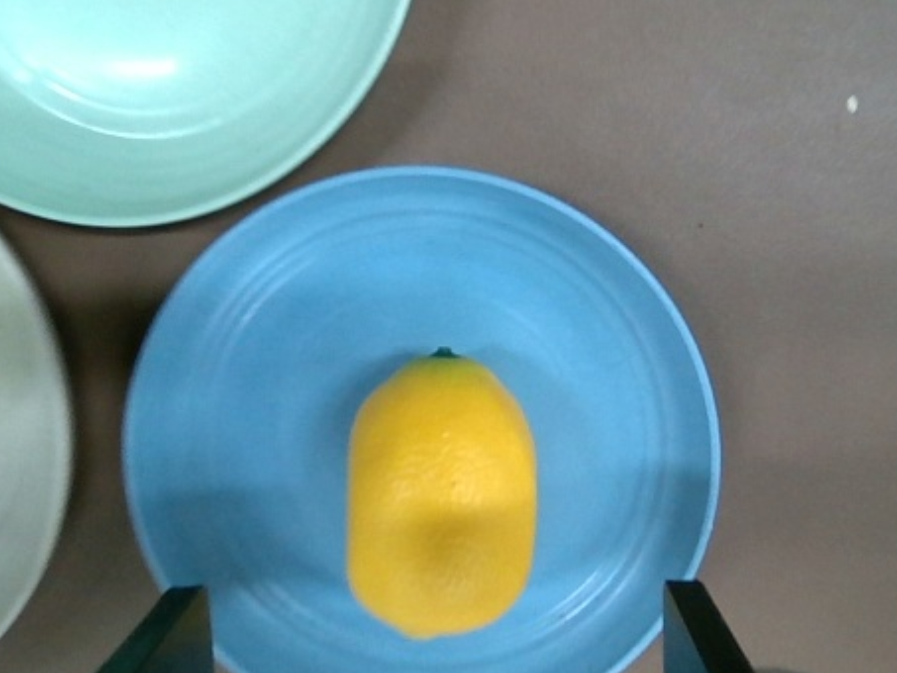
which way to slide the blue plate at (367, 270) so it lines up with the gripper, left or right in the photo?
right
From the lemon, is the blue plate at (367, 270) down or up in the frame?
up
